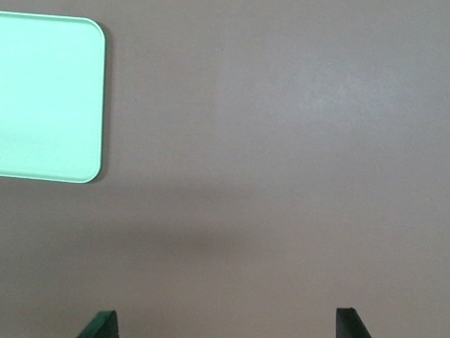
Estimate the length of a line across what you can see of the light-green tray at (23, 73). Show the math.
True span ~ 26.6 cm
Edge pixels: (17, 176), (26, 13)
Span in pixels = sqrt((26 - 17)**2 + (176 - 13)**2) = 163 px
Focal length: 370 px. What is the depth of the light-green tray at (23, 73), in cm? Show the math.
Distance from the camera = focal length * true span / span in pixels = 370 * 26.6 / 163 = 60.4 cm
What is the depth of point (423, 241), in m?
0.618
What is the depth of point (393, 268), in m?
0.626
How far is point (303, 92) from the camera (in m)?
0.596
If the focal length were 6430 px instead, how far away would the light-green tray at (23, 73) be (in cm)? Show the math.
Distance from the camera = focal length * true span / span in pixels = 6430 * 26.6 / 163 = 1049.3 cm
